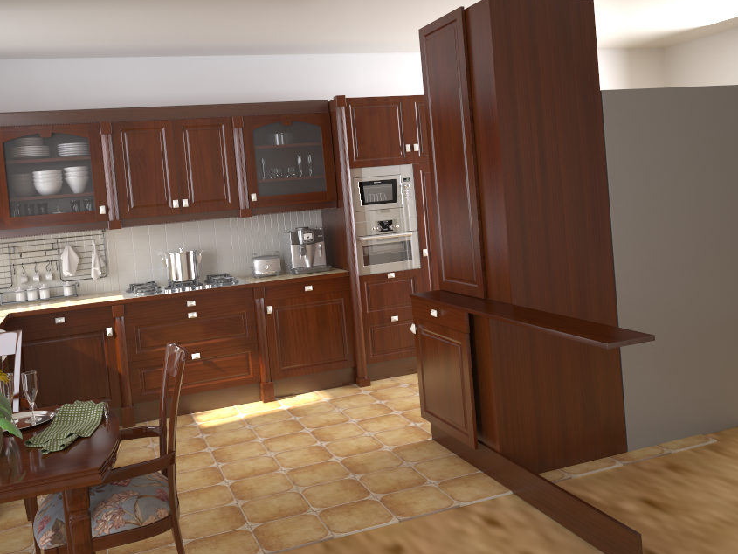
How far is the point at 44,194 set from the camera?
191 inches

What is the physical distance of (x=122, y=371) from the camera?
16.3 ft

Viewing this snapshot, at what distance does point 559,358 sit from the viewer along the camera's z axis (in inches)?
143

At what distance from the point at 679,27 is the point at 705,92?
2.47 m

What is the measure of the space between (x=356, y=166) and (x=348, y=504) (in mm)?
2626

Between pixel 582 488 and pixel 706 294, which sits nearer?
pixel 582 488

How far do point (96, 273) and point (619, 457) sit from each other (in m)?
3.59

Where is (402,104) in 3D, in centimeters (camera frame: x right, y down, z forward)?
(24, -125, 550)

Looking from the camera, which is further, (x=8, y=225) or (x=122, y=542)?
(x=8, y=225)

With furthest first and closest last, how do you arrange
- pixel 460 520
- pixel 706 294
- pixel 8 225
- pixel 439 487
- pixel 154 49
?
pixel 154 49, pixel 8 225, pixel 706 294, pixel 439 487, pixel 460 520

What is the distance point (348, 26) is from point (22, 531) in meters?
3.39

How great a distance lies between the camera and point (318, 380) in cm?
547

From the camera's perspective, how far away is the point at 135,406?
16.6 feet

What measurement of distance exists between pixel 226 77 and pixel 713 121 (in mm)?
3397

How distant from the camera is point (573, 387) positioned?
3.66 m

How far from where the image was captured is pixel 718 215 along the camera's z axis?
3893 mm

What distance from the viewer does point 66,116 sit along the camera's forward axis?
16.0 ft

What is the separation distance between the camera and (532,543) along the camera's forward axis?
2.99 m

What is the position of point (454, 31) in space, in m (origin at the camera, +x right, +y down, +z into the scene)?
(0.41, -1.19, 3.66)

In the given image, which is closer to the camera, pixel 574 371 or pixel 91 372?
pixel 574 371

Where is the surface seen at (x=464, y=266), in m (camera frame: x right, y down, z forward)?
(0.48, -0.06, 3.87)

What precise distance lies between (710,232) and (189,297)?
317cm

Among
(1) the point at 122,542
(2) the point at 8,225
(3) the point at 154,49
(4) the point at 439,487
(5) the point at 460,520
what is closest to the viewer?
(1) the point at 122,542
